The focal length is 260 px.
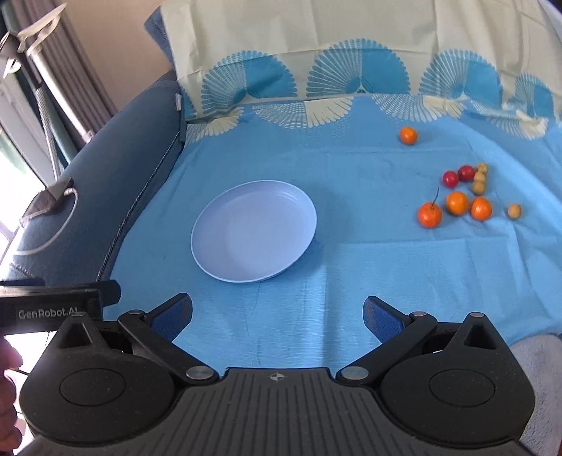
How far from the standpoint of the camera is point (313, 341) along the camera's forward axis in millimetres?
289

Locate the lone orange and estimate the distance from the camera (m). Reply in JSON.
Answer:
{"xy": [408, 135], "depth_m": 0.440}

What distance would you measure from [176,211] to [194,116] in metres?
0.334

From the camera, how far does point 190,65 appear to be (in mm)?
569

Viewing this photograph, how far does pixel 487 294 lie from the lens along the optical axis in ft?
0.819

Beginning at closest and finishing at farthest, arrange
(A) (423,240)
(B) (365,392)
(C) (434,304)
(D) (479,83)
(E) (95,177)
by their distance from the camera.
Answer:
1. (B) (365,392)
2. (C) (434,304)
3. (A) (423,240)
4. (E) (95,177)
5. (D) (479,83)

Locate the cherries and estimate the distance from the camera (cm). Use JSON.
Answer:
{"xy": [450, 179], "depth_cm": 36.1}

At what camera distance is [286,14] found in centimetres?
46.4

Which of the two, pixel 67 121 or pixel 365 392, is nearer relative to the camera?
pixel 365 392

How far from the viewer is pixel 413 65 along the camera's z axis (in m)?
0.493

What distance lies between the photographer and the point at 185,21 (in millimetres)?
494

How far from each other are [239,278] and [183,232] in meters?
0.168

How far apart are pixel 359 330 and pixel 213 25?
0.732 m

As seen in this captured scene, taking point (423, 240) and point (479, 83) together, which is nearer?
point (423, 240)

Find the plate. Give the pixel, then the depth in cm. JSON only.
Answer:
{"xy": [253, 231], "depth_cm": 41.4}

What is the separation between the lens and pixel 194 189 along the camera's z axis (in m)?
0.527

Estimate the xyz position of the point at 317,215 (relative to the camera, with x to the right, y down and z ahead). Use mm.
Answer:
(60, -32, 407)

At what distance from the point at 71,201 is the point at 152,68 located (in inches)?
27.38

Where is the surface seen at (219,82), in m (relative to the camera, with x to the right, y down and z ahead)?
(-0.156, -0.404, 0.598)

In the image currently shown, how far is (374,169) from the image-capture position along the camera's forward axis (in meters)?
0.434

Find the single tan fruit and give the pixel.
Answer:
(514, 211)
